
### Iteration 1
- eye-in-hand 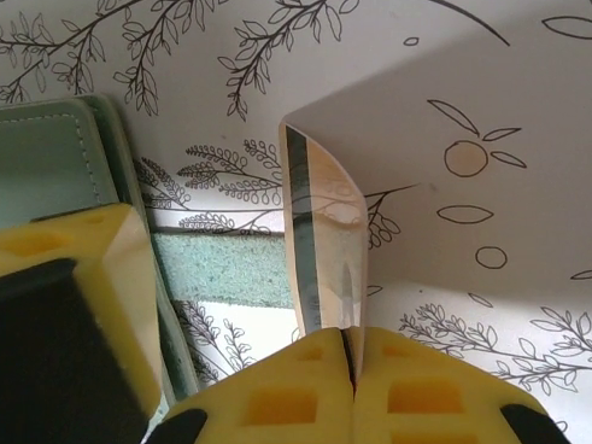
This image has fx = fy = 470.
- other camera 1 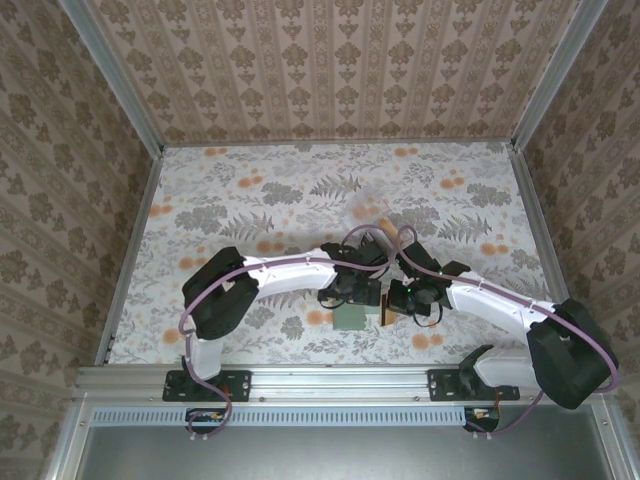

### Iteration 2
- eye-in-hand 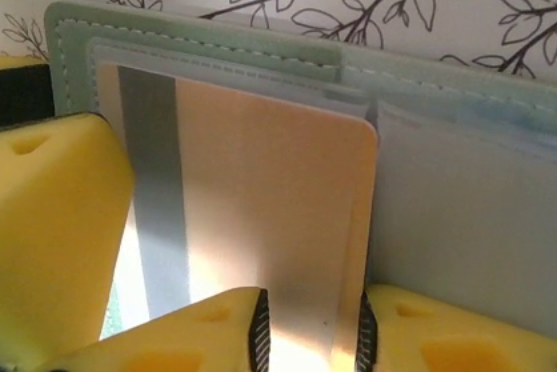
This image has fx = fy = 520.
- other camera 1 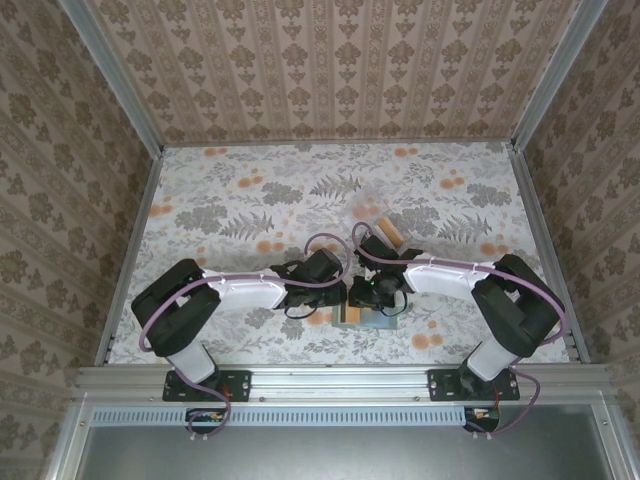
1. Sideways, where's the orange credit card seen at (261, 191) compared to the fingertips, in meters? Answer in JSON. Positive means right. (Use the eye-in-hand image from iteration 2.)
{"right_m": -0.008}
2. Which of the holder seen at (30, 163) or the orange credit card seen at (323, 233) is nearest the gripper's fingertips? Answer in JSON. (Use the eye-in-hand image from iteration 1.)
{"value": "orange credit card"}
